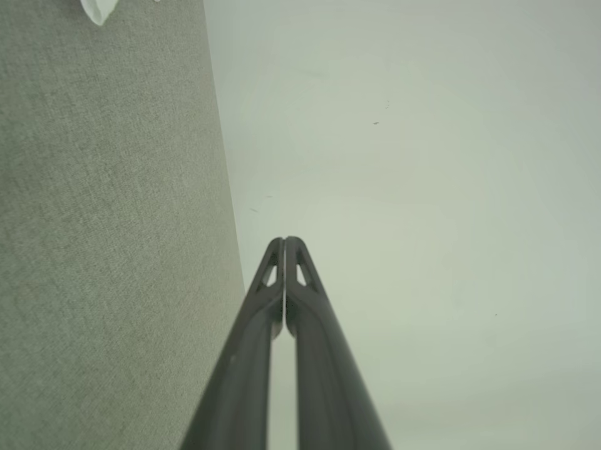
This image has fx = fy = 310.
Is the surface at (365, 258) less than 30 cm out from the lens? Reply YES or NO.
NO.
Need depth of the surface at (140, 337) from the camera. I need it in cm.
21.4
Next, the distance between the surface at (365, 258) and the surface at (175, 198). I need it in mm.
462
